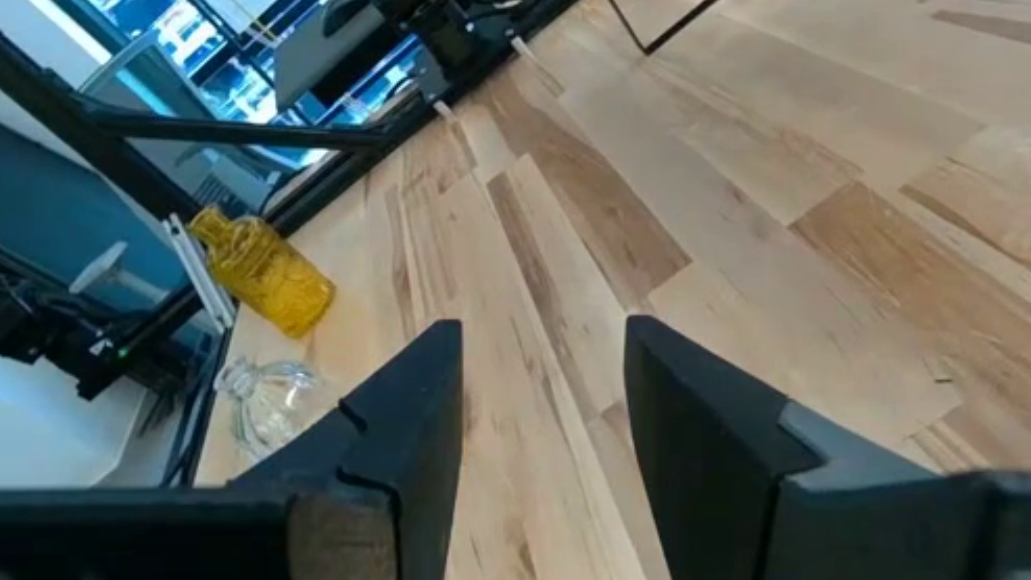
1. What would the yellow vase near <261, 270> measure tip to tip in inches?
Approximately 5.2 inches.
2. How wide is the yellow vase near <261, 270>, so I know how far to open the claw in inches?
Approximately 2.4 inches.
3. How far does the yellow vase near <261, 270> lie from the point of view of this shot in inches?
Approximately 22.4 inches.
